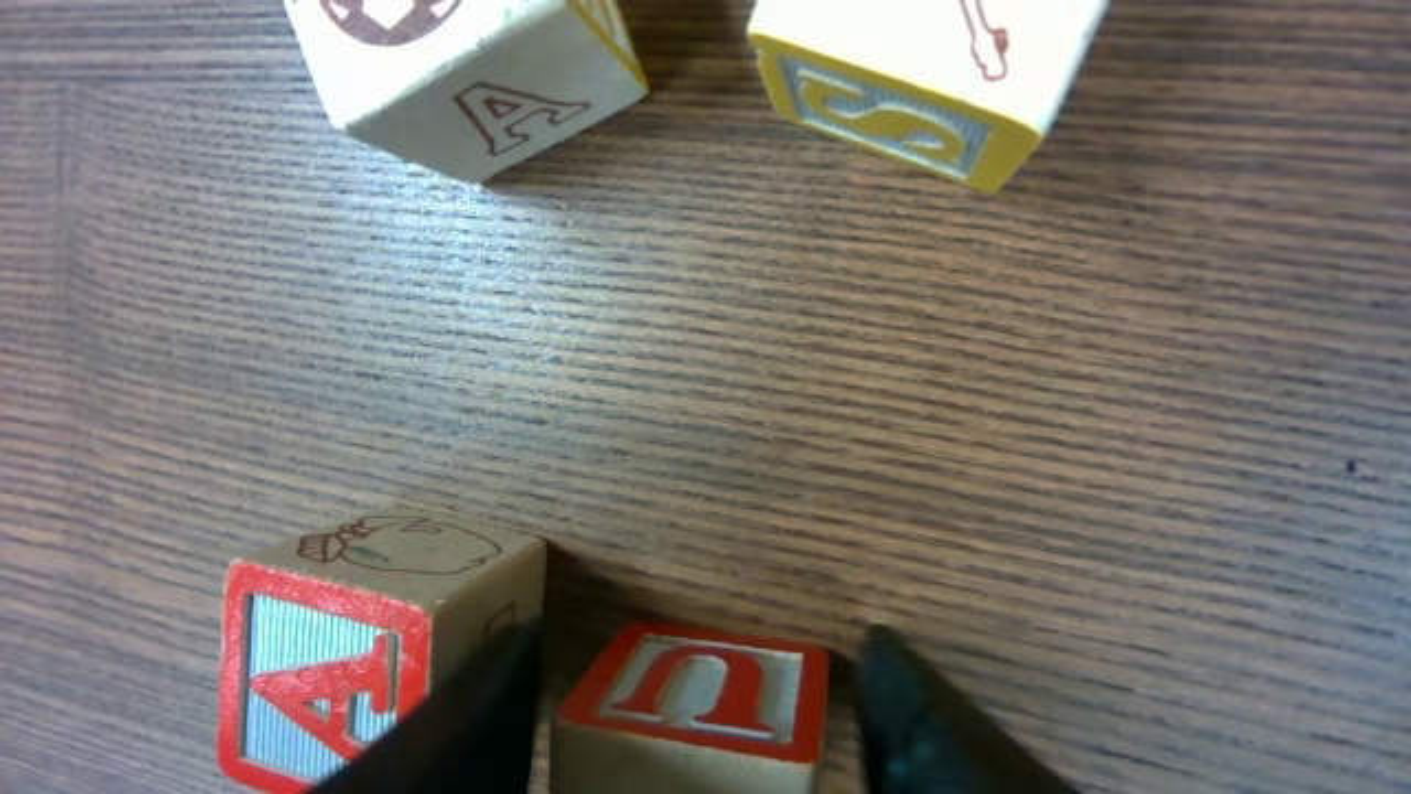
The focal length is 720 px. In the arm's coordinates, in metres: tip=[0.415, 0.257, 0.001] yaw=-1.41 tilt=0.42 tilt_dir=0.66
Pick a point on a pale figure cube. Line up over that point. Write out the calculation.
Pale figure cube: at (457, 80)
Where the gripper would land: (696, 658)
Offset right in the picture ≈ -0.023 m
Offset up in the picture ≈ 0.070 m
Picture right, in the arm's axes = (cos(yaw), sin(yaw)) = (cos(-1.41), sin(-1.41)) = (0.160, -0.987)
Picture up, in the arm's axes = (-sin(yaw), cos(yaw)) = (0.987, 0.160)
Move = offset right * picture right + offset up * picture up = -0.023 * (0.160, -0.987) + 0.070 * (0.987, 0.160) = (0.065, 0.034) m
Goal = tip + move = (0.415, 0.257) + (0.065, 0.034) = (0.480, 0.291) m
Distance to move = sqrt(0.065^2 + 0.034^2) = 0.073 m
Already lined up (within 0.02 m)? 0.073 >= 0.02, so no
